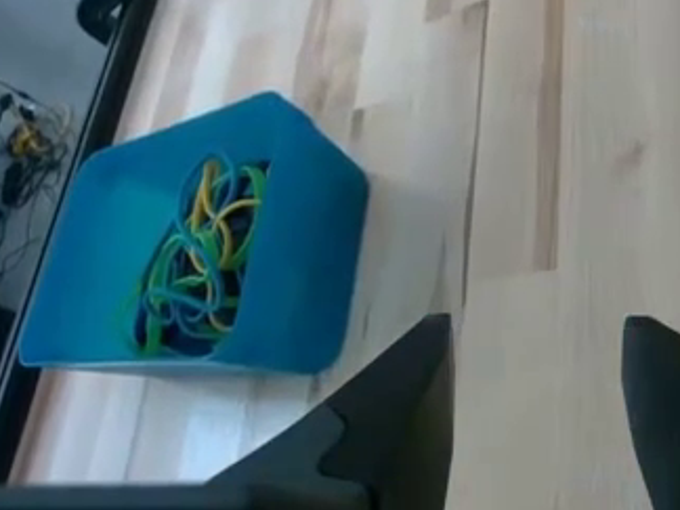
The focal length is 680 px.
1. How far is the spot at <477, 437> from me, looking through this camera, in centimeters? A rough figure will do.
26 cm
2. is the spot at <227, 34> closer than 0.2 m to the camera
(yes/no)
no
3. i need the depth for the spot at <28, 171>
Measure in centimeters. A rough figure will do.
309 cm
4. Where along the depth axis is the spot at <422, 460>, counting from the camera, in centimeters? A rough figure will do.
8 cm
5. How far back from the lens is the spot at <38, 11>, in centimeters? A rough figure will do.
374 cm
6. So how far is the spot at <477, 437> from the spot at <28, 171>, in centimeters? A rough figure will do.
314 cm
